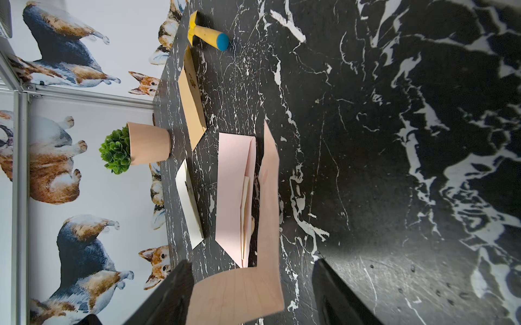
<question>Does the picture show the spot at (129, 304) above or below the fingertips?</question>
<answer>below</answer>
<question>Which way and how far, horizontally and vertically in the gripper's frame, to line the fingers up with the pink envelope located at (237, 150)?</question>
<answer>0.028 m left, 0.033 m down</answer>
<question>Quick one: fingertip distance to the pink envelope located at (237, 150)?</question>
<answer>0.233 m</answer>
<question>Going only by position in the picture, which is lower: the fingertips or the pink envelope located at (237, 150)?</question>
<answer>the fingertips</answer>
